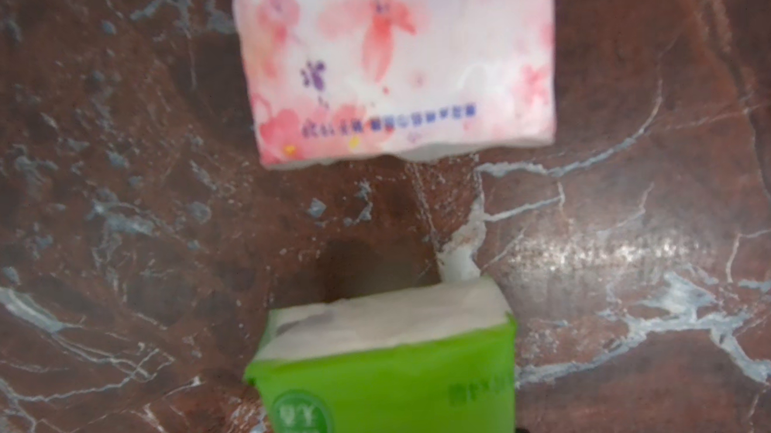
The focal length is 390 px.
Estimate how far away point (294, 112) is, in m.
0.063
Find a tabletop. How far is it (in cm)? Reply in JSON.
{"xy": [33, 242], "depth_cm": 10.3}
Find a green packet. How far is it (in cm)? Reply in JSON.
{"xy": [386, 406], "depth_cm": 6.8}
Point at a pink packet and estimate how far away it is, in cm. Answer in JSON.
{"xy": [396, 60], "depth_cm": 5.9}
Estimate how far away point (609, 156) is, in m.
0.093
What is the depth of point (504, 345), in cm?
7.0
